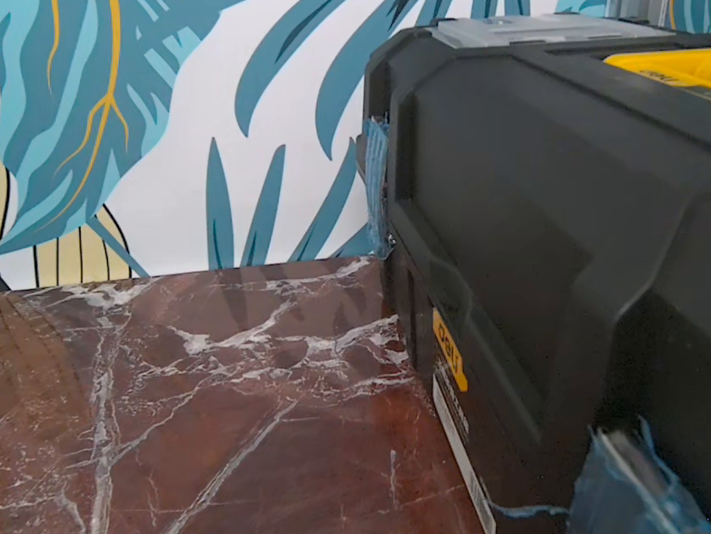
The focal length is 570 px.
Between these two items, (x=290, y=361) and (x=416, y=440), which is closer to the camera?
(x=416, y=440)

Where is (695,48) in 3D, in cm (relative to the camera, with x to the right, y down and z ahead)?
(16.8, -10.1, 26.2)

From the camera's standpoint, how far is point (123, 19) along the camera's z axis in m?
0.442

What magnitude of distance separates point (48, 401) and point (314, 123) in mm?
264

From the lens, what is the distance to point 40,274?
51.9 cm

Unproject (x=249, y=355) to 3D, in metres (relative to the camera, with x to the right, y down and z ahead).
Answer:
(-0.068, 0.054, 0.393)

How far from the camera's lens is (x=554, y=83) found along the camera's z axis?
0.706 ft

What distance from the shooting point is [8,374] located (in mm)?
398

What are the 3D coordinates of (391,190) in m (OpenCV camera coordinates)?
(0.020, -0.038, 0.301)

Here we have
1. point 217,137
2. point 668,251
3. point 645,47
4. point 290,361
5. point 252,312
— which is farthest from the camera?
point 217,137

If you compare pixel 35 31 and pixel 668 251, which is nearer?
pixel 668 251

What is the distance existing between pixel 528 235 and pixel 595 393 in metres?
0.055

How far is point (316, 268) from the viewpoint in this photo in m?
0.484

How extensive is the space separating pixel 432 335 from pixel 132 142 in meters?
0.314

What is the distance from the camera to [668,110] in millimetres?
175

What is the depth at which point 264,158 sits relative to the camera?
0.492 metres

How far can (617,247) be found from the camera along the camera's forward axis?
128 millimetres

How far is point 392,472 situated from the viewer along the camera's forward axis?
0.301m

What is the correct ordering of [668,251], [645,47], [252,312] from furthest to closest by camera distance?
[252,312] > [645,47] > [668,251]

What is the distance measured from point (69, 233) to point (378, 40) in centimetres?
29.6

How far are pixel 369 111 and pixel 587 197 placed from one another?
21.9cm

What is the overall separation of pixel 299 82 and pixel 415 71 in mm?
207

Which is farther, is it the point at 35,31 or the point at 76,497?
the point at 35,31
